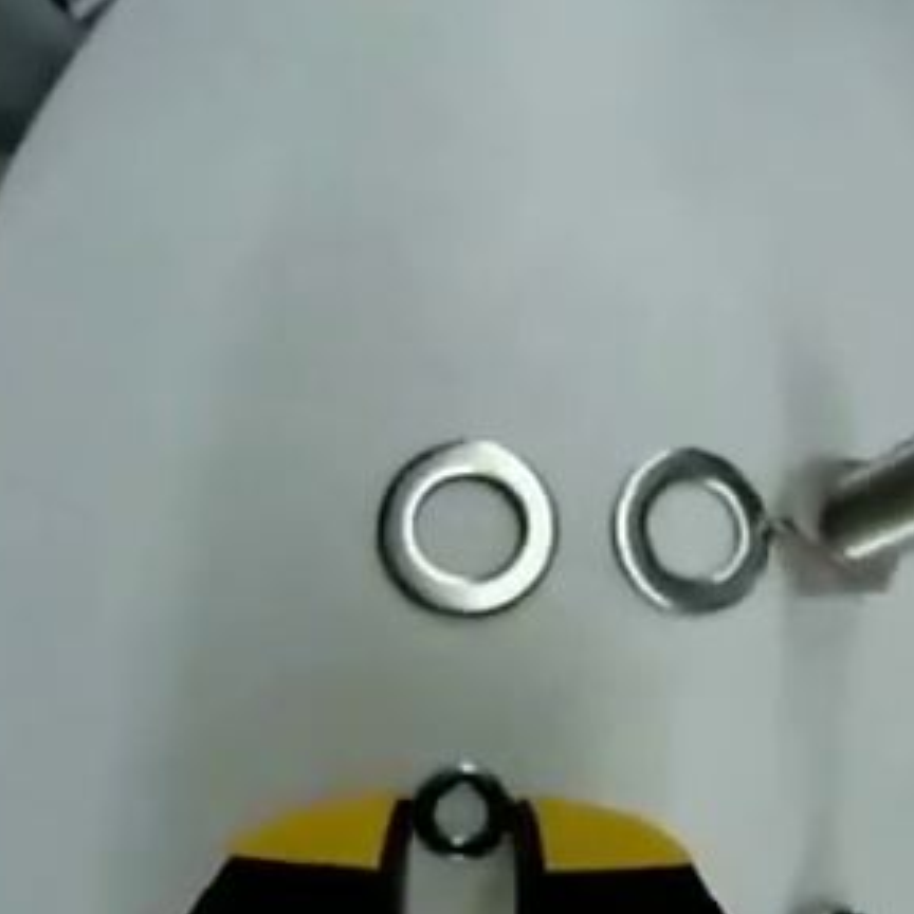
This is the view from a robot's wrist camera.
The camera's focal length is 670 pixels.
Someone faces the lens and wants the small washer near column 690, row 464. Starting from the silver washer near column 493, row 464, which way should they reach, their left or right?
Left
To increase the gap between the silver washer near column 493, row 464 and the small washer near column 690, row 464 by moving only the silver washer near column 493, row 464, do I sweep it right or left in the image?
Left
